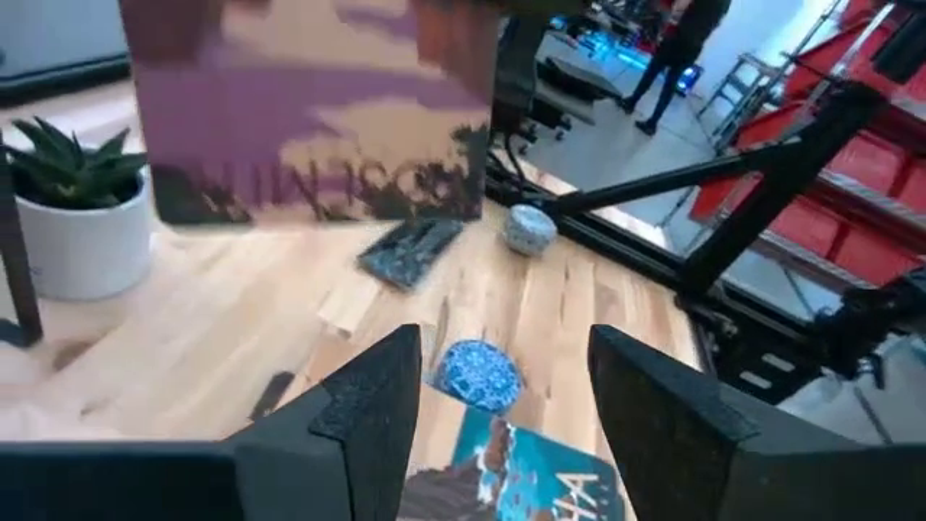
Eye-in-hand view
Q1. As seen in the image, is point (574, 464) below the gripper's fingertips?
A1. yes

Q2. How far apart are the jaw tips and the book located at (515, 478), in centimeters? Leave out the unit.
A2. 21.6

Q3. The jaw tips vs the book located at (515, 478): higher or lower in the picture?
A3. higher

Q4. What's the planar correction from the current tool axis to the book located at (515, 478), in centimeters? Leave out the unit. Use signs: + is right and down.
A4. [2.0, 16.9]

